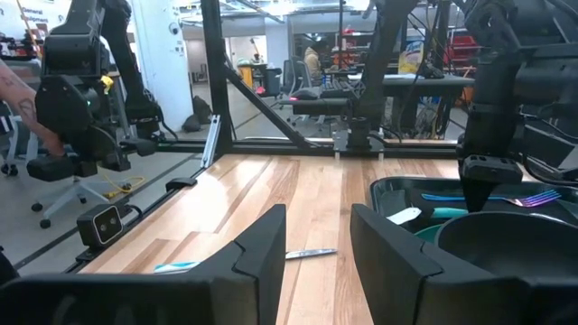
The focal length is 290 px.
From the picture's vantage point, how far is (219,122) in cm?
78.6

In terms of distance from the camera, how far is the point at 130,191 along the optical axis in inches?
100.43

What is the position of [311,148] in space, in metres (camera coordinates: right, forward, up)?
(0.057, 0.780, 0.041)

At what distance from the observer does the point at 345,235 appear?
16.79 inches

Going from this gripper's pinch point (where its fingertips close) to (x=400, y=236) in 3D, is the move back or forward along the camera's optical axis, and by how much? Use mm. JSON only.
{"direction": "back", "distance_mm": 30}

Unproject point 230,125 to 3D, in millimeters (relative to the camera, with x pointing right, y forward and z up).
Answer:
(-160, 803, 104)

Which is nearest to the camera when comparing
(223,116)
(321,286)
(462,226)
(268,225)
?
(268,225)

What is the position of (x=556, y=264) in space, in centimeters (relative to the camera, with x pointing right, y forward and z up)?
(24.8, 27.1, -9.3)

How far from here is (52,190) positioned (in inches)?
103.00

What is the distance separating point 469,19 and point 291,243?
1.201 ft

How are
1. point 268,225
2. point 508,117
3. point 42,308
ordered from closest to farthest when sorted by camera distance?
point 42,308 < point 268,225 < point 508,117

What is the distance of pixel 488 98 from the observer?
36.3cm

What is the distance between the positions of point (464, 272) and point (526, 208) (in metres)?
0.538

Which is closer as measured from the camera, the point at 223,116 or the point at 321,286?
the point at 321,286

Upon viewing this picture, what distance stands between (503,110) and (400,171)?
12.14 inches

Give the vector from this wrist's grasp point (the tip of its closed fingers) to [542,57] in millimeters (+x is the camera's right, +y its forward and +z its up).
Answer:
(258, 200, 132)

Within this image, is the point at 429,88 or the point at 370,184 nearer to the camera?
the point at 370,184

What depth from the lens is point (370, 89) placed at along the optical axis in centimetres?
66.5

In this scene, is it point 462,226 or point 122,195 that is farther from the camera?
point 122,195

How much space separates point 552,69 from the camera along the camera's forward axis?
29.8 centimetres

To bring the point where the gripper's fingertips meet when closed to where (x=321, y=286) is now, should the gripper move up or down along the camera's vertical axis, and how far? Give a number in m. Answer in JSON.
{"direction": "down", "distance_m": 0.118}

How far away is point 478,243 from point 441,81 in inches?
40.59

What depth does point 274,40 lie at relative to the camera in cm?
441.9

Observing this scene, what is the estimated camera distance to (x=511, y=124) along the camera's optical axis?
14.21 inches

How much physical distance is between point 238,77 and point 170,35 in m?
3.922

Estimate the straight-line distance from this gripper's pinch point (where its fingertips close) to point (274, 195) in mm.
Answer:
456

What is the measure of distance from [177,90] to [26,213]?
2.523 meters
